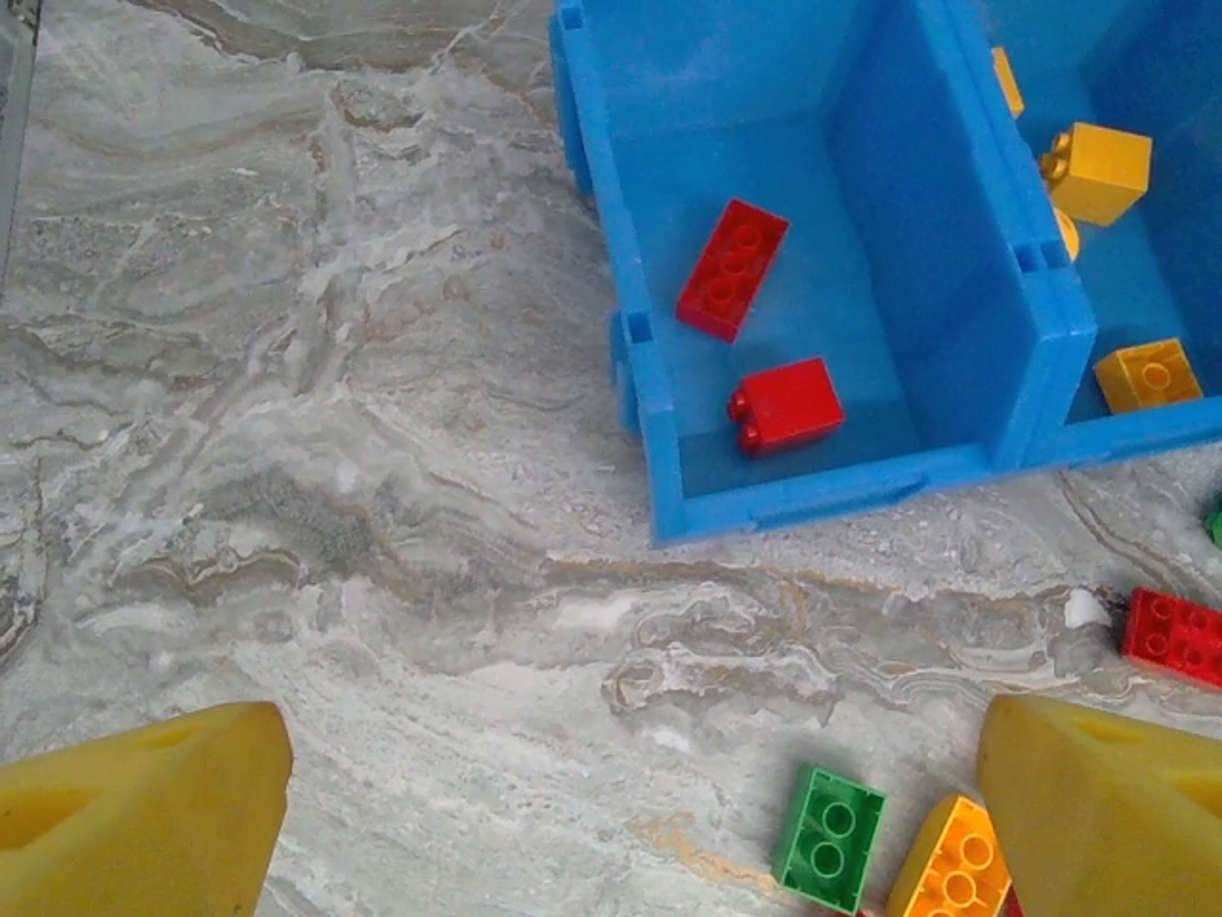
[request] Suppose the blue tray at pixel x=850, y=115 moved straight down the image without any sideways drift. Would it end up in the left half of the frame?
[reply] no
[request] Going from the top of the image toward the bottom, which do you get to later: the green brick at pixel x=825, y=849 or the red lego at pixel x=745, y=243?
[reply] the green brick
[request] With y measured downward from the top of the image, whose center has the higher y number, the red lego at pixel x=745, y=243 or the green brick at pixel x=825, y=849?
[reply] the green brick
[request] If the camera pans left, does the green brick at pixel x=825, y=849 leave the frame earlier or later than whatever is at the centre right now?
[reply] earlier
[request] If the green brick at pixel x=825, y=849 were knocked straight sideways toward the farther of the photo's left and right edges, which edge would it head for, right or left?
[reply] left
